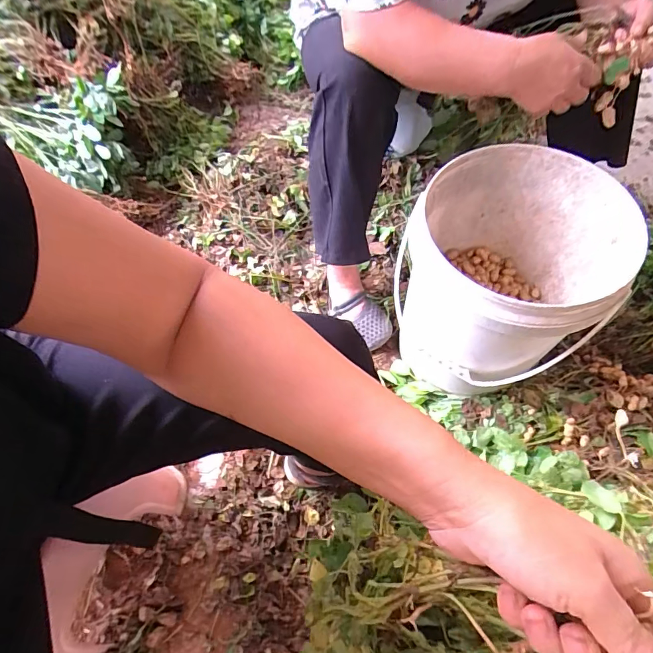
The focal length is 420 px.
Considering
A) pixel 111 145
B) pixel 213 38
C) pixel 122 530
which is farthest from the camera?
pixel 213 38

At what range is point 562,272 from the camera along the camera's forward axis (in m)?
0.75

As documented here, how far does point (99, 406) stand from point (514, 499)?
1.138 ft

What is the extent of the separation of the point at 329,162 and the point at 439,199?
0.604ft

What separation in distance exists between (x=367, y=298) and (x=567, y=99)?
44.3 cm

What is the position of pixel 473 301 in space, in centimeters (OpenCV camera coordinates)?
(18.8, -2.9, 54.9)

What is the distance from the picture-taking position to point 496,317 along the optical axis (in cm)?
54.5

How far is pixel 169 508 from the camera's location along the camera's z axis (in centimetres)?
69.5

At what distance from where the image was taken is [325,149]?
695 mm

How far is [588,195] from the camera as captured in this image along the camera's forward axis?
26.54 inches

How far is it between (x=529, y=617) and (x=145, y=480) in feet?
1.89

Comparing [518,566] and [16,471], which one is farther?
[16,471]

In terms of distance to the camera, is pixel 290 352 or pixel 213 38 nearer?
pixel 290 352

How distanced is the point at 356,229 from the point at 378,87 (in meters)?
0.20

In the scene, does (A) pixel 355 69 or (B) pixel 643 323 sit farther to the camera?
(B) pixel 643 323

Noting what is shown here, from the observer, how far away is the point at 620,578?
19.7 cm

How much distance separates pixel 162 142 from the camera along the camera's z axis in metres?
1.22

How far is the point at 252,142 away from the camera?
1280 mm

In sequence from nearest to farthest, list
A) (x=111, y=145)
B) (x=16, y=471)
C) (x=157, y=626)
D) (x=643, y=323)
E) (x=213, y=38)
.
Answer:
1. (x=16, y=471)
2. (x=157, y=626)
3. (x=643, y=323)
4. (x=111, y=145)
5. (x=213, y=38)

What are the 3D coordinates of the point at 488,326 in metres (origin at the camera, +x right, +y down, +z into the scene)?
(0.214, 0.003, 0.565)

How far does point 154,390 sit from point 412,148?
0.95m

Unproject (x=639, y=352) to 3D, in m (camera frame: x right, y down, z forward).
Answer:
(0.611, 0.055, 0.830)

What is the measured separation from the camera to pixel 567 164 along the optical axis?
0.67 m
